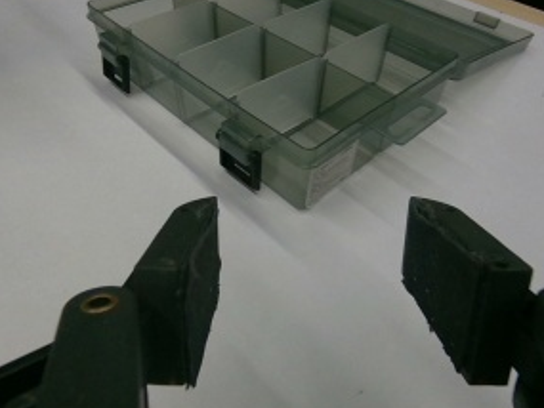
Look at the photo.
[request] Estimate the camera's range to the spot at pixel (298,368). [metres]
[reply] 0.154 metres
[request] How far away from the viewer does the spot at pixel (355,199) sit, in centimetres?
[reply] 21.3 centimetres
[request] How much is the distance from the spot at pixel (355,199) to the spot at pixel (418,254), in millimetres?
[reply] 122 millimetres
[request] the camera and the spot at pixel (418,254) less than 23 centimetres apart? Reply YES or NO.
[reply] YES
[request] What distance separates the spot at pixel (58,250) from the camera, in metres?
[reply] 0.186 metres
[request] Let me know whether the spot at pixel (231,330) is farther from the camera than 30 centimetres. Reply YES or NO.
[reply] NO
